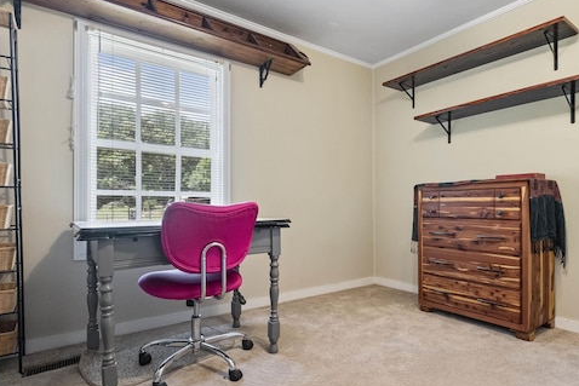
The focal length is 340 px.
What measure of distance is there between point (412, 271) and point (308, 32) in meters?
2.67

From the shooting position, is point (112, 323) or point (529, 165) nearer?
point (112, 323)

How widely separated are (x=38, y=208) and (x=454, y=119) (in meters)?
3.43

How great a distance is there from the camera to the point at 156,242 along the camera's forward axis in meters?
1.88

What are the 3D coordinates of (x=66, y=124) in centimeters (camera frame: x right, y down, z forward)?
(-151, -46, 253)

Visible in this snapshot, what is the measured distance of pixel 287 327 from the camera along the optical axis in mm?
2610

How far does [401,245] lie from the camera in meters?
3.68

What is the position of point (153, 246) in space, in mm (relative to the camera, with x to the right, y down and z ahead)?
(-711, 288, 1867)

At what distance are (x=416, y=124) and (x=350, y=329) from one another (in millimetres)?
2254

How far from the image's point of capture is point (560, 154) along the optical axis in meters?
2.45

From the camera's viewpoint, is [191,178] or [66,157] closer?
[66,157]

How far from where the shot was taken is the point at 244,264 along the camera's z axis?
319cm

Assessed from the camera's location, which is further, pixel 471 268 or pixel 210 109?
pixel 210 109

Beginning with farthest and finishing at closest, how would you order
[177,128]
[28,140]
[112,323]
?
1. [177,128]
2. [28,140]
3. [112,323]

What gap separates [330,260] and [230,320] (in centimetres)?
130

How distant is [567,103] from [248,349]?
2.92m

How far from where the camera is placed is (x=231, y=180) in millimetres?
3141

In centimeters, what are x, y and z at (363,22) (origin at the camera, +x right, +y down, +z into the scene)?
(70, -156, 319)

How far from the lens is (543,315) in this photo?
2273mm

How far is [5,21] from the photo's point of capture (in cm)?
226

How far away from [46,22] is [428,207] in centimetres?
308

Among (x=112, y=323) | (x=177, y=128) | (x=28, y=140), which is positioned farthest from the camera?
(x=177, y=128)

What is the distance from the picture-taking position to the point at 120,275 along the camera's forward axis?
2.65m
